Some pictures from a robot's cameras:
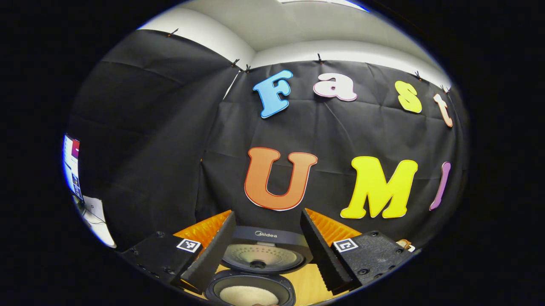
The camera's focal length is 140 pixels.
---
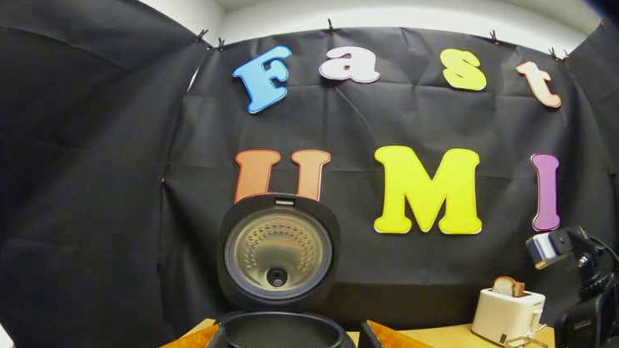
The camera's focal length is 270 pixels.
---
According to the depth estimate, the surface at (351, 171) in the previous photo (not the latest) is 44.1 centimetres from the camera.
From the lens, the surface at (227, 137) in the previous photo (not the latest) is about 65.7 centimetres away.
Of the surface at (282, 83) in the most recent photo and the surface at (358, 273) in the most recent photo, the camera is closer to the surface at (358, 273) in the most recent photo.
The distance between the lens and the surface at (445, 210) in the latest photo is 68.1 centimetres.
